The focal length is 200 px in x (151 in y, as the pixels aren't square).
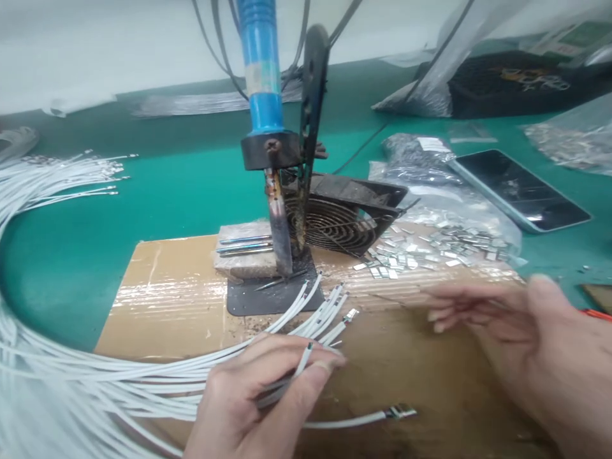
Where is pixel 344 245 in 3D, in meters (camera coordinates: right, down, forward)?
(0.042, 0.025, 0.249)

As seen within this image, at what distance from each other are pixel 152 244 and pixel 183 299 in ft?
0.414

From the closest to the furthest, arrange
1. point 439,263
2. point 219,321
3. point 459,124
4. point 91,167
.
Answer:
point 219,321, point 439,263, point 91,167, point 459,124

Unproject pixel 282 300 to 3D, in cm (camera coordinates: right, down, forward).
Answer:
(-2.7, 10.7, 22.7)

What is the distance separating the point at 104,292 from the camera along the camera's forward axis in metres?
0.219

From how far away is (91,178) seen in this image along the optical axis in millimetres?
352

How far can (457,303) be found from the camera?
7.66 inches

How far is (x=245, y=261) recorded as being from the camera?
0.200 m

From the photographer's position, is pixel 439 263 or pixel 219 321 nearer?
pixel 219 321

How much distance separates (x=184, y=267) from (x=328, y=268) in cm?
19.0

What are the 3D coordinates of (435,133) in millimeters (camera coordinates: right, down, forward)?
(251, -255, 467)

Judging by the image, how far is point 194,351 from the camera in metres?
0.189

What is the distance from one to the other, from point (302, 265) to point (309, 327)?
0.086 meters

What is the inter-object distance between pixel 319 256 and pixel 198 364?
0.192m

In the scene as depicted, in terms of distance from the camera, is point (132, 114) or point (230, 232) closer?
point (230, 232)

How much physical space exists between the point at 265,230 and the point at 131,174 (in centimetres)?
39.8

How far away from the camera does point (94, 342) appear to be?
7.19 inches

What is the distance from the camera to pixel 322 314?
21.4 centimetres

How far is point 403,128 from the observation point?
1.634 feet

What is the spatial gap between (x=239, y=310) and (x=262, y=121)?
23.2 centimetres

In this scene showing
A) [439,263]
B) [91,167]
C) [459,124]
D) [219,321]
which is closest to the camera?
[219,321]

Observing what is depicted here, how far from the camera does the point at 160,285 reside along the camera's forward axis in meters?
0.228

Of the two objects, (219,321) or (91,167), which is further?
(91,167)
